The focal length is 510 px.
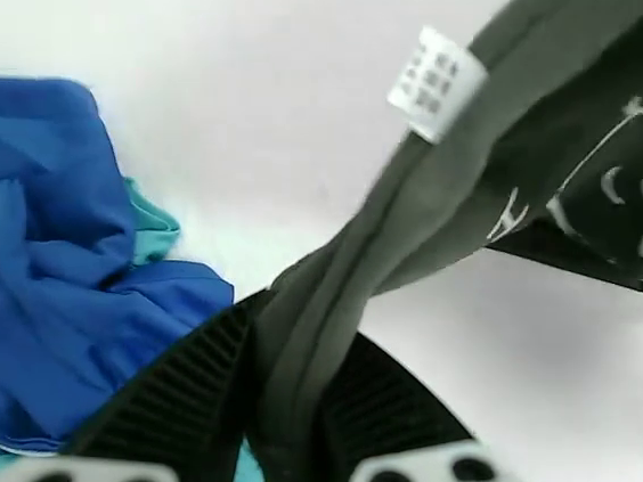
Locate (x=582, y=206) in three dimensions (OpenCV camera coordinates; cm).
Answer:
(11.6, -1.5, 23.4)

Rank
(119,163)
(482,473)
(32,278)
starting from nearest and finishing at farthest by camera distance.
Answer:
(482,473) → (32,278) → (119,163)

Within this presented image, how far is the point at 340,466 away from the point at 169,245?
0.227m

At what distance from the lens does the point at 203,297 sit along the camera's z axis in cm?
27.5

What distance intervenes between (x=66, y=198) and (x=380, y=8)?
191 mm

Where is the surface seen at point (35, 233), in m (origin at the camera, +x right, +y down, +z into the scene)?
(-0.147, -0.004, 0.262)

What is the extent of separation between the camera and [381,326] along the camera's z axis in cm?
28.5

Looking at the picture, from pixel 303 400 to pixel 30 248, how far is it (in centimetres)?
20.2

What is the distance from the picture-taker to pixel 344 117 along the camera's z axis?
27.9 centimetres

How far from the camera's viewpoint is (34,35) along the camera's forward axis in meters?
0.299

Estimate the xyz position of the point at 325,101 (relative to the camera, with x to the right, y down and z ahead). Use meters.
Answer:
(0.002, -0.076, 0.280)

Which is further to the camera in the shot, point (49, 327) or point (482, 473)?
point (49, 327)

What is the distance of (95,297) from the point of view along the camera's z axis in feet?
0.802

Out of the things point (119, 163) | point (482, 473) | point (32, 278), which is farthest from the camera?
point (119, 163)

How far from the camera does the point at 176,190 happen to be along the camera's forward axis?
0.294 metres

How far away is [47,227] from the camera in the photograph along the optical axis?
0.870ft

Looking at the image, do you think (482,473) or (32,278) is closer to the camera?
(482,473)

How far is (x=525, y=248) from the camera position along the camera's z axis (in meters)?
0.263

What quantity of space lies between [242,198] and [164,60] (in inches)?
3.54

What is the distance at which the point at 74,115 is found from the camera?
0.277 metres

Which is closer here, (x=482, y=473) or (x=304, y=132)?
(x=482, y=473)

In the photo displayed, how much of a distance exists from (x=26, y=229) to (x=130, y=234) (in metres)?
0.051
